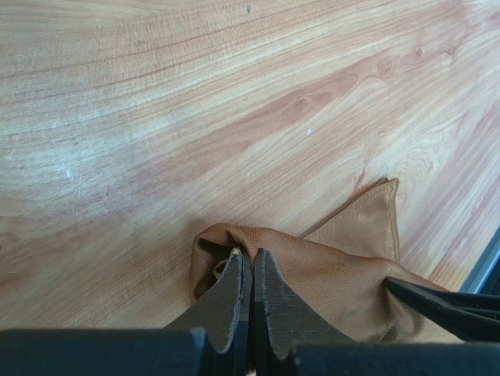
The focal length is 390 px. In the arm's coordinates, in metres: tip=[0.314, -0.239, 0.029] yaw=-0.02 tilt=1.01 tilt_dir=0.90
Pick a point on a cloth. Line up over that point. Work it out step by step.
Cloth: at (336, 262)
Spot straight below the gripper: (223, 251)
Error right in the image: about 0.075 m
Error up in the image: about -0.018 m
Image right, in the arm's axes = (cos(yaw), sin(yaw)) = (cos(-0.02), sin(-0.02)) = (1.000, -0.020)
Image up, in the arm's axes = (-sin(yaw), cos(yaw)) = (0.020, 1.000)
Move = error right * image right + error up * image up = 0.075 * (1.000, -0.020) + (-0.018) * (0.020, 1.000) = (0.075, -0.019) m
Goal = tip + move = (0.314, -0.239) + (0.075, -0.019) = (0.389, -0.258) m
Distance to move = sqrt(0.075^2 + (-0.019)^2) = 0.077 m
Lined up already (within 0.02 m)? 0.077 >= 0.02, so no
